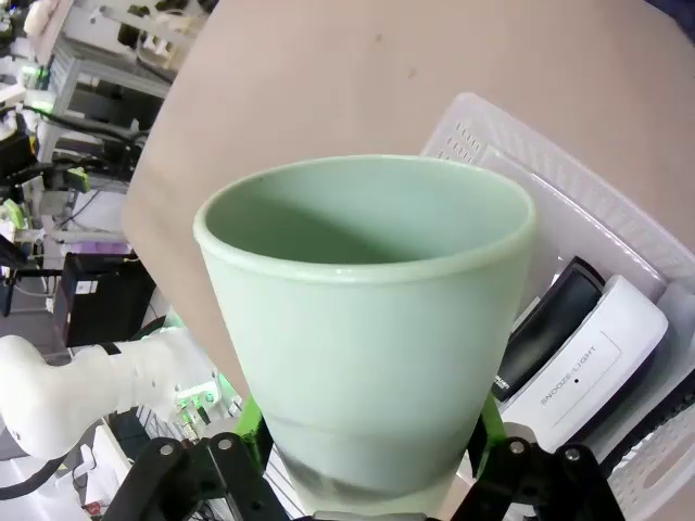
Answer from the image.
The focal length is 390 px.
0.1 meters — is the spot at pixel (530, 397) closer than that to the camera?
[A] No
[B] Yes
A
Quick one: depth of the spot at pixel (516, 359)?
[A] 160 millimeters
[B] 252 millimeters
B
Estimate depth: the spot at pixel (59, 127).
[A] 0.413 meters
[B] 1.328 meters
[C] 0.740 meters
B
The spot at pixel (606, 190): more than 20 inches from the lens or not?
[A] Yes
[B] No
B
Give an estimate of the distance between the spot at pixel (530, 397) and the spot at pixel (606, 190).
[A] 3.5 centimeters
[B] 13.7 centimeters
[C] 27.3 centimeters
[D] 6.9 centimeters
B
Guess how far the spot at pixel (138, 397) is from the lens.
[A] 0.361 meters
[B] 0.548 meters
B
